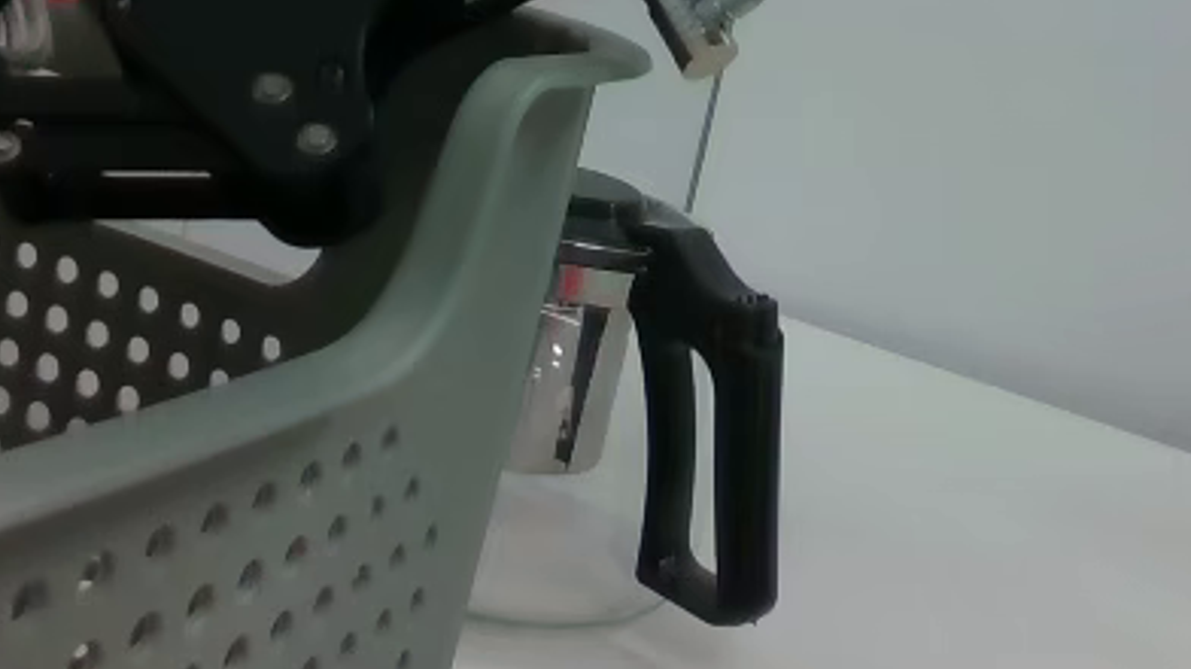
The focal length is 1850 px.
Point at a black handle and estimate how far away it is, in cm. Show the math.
Position in the image: (694, 308)
Edge pixels: (707, 232), (707, 621)
Apparent size = 621 - 232 = 389 px
Actual size ≈ 10.7 cm
Distance from the camera = focal length × actual size / apparent size = 1850 × 10.7 / 389 = 50.9 cm
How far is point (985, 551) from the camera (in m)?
0.661
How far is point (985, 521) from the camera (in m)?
0.693
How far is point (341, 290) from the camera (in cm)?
33.8
